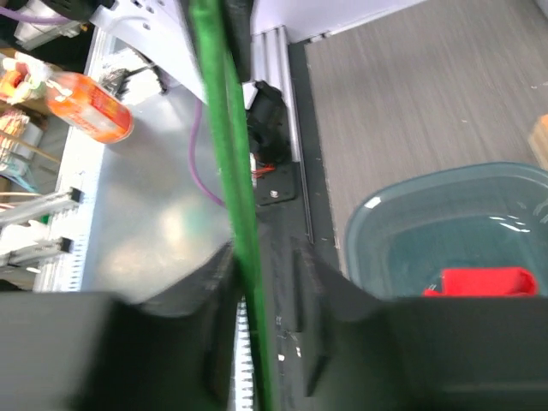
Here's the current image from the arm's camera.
1. Can you estimate how far pixel column 444, row 258 is from pixel column 480, row 254 in metres? Digits only.
0.042
2. how far away is pixel column 480, row 254 from the camera in this shot
Use metres. Digits only.
0.419
3. From the camera, how far is pixel column 322, row 324 in metres? Digits only.
0.042
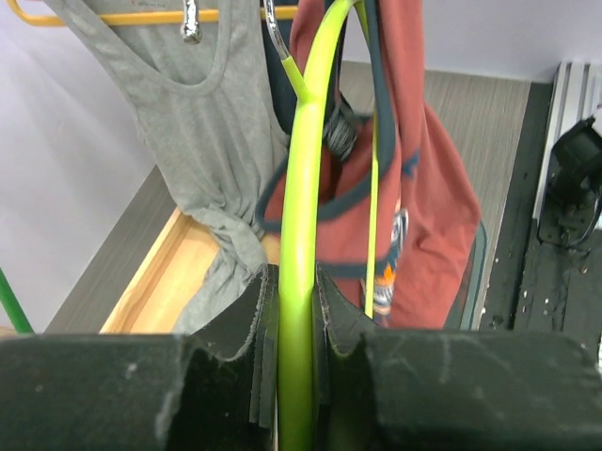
4. Can you estimate how far pixel column 315, row 147 is from pixel column 292, row 389 in metres? Digits only.
0.079
5. how far away is pixel column 567, row 334 from the camera in this shot
Use metres. Digits only.
0.502
6. From the camera, how far is pixel column 219, row 225 in metres? Digits only.
0.635
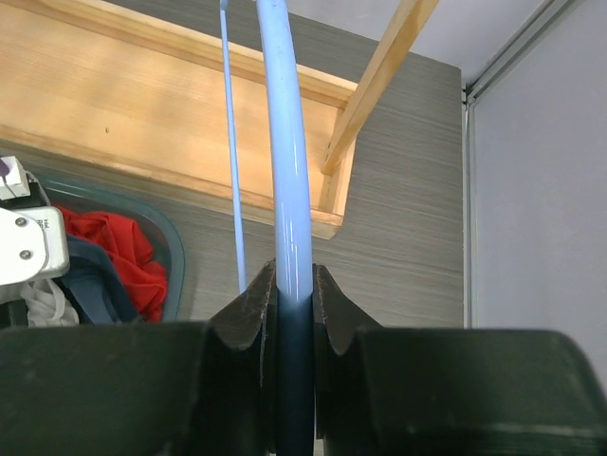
7. Can you estimate how far pixel column 295, row 253 is from pixel column 410, row 235 in metres? Digits only.
0.467
8. how far away is pixel column 156, row 366 from the camera in this shot
Use metres. Digits only.
0.032
9. From the camera, how far is pixel column 488, row 218 in metres? Digits only.
0.582
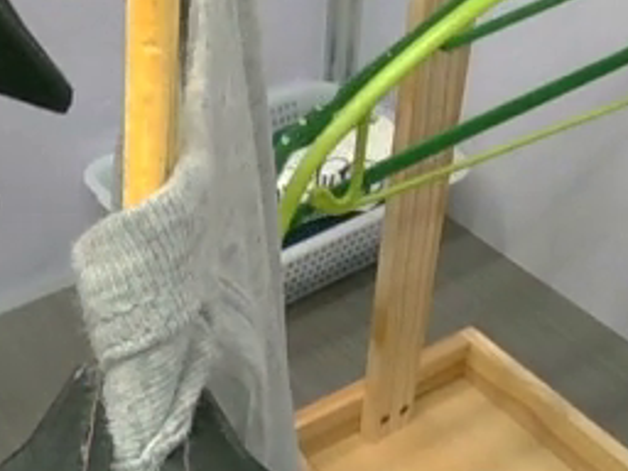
10. Can you estimate how far pixel column 582, row 231 is from pixel column 109, row 55 in metres? Digits only.
0.507
11. how far away is pixel column 30, row 403 from the camera in this shot
Use metres. Digits only.
0.870
12. From the camera, how far is pixel column 486, row 280 in metres? Digits only.
1.053
